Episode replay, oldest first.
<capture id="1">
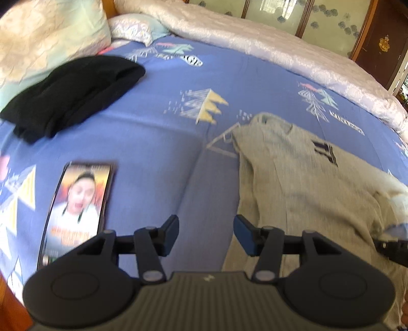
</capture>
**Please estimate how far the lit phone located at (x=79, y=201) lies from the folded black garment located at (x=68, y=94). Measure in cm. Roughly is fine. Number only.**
19

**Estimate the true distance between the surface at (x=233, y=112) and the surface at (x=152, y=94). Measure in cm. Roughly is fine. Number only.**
17

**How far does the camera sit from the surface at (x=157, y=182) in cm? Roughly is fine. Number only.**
22

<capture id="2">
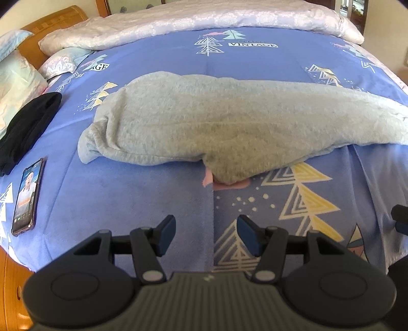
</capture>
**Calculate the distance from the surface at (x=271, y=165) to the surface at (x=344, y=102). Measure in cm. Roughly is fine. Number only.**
22

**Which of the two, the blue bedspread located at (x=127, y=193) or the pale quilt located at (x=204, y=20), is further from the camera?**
pale quilt

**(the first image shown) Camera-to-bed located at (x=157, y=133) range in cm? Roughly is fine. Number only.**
28

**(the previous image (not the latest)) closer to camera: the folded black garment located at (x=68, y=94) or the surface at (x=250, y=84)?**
folded black garment located at (x=68, y=94)

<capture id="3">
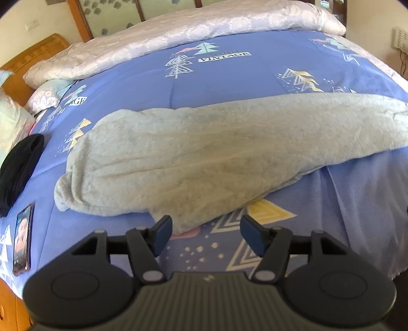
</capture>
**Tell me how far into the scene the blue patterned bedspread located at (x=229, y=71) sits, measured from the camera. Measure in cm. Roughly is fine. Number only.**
45

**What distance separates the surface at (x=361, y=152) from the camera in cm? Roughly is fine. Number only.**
20

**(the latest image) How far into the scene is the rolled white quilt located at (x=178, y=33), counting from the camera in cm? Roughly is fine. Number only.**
68

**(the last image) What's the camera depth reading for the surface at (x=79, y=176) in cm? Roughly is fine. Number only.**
24

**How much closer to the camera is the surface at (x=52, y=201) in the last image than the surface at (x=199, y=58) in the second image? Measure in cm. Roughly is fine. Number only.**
18

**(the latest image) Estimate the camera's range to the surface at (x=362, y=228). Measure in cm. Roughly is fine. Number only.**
16

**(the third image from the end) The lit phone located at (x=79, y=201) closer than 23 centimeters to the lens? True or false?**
true

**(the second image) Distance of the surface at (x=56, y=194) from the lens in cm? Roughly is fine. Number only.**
23

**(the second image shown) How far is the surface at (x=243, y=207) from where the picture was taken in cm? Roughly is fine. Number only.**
19

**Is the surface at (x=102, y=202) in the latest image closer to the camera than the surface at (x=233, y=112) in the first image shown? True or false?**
true

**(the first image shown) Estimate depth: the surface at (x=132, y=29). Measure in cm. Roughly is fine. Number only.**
57

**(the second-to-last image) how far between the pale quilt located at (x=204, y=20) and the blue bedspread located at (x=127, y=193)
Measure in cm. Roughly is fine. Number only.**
86

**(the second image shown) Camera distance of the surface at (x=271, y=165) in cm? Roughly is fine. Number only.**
20

